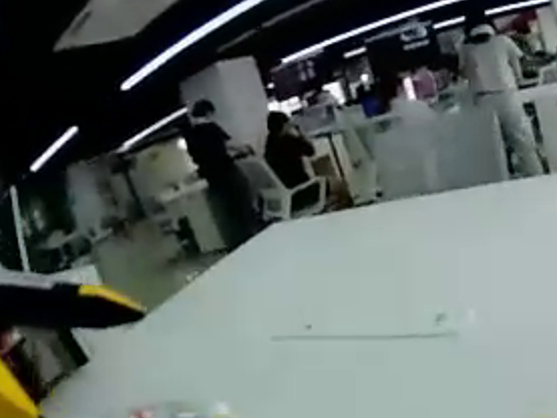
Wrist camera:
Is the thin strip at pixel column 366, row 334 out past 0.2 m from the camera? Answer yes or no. Yes.
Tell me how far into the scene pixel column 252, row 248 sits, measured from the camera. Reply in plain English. Somewhere near 1.19 m.
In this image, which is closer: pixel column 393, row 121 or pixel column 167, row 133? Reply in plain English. That would be pixel column 393, row 121.
